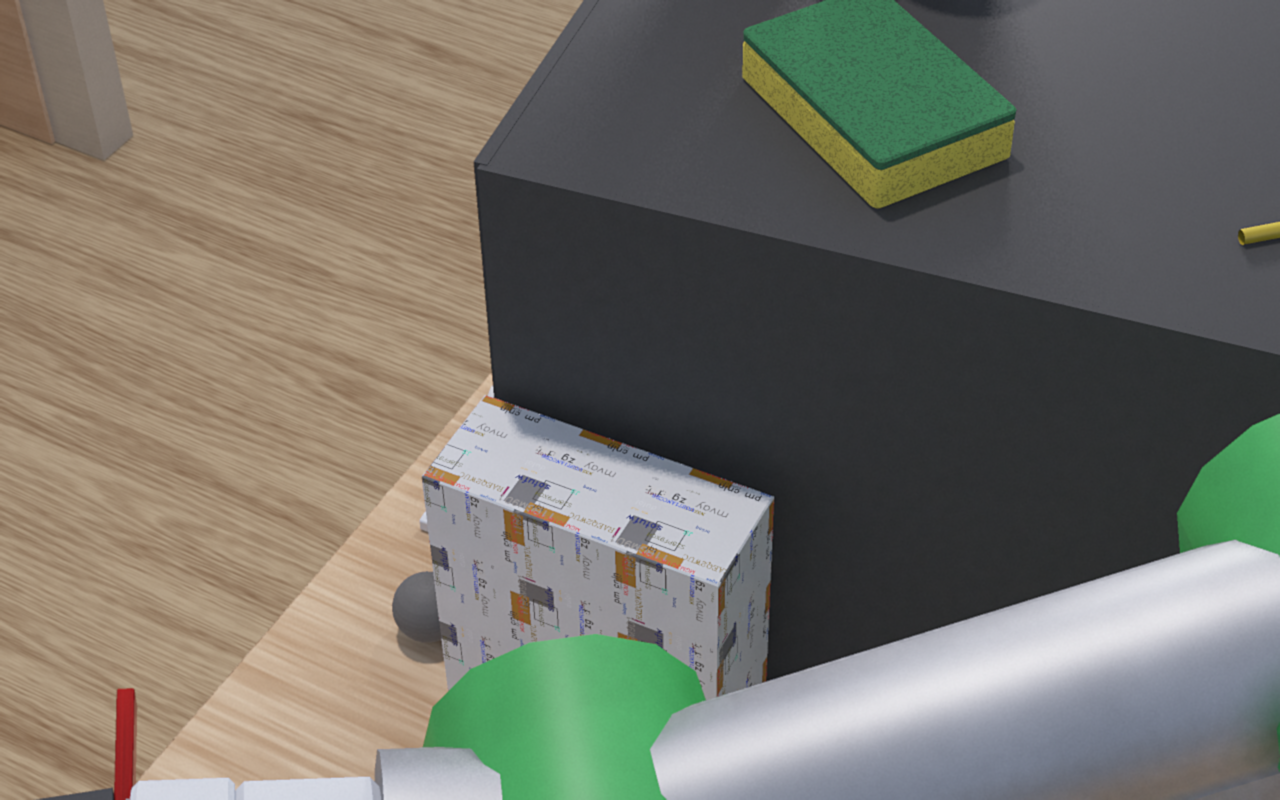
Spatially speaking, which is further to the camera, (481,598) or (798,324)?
(481,598)

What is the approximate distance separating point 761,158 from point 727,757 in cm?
36.5

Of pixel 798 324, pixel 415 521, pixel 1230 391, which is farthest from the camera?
pixel 415 521

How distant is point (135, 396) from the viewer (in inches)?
100.75

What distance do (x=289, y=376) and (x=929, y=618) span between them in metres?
1.606

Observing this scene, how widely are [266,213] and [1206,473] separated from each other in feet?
7.146

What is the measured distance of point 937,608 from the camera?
1073mm

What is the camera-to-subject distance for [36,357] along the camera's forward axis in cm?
260.9

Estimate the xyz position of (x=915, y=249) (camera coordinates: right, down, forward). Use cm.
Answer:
(11.9, -6.5, 93.9)

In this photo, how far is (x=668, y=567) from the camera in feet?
3.262

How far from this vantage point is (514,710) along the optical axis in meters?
0.716

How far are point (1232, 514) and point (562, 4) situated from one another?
2485mm

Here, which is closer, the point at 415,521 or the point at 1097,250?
the point at 1097,250

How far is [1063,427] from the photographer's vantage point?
0.960 meters

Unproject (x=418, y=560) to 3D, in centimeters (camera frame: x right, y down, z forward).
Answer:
(-12.9, 9.3, 126.7)

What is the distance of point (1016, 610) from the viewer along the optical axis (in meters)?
0.718

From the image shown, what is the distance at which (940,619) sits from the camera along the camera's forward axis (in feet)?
3.535
